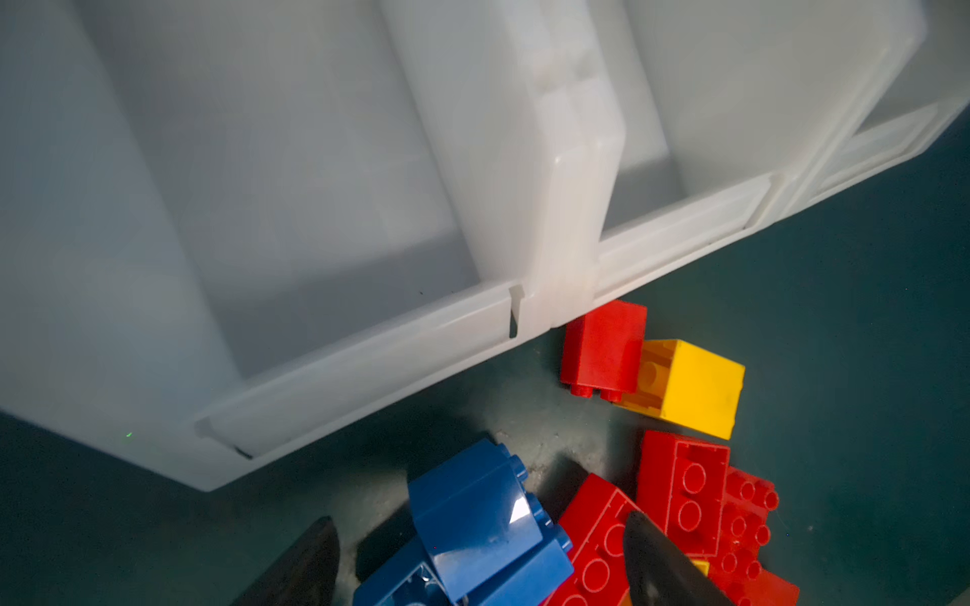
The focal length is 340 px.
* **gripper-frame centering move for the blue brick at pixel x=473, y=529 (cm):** 0.1 to the left, 2.8 down
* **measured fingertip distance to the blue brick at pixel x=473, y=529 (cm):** 3.3
